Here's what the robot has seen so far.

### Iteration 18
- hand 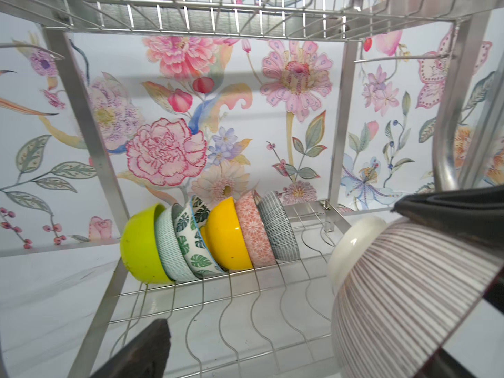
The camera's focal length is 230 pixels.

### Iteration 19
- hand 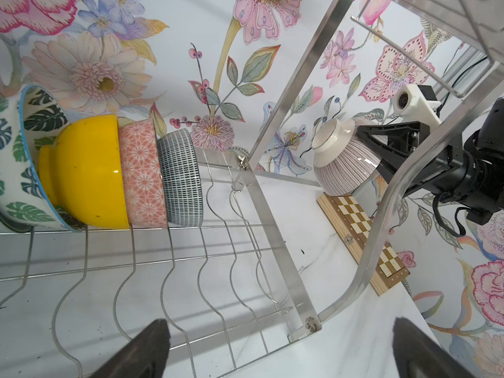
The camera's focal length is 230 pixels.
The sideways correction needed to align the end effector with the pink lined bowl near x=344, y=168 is 3.3 inches right.
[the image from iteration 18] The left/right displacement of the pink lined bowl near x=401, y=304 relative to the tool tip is 1.7 inches right.
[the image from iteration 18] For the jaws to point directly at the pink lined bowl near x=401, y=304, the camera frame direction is up.
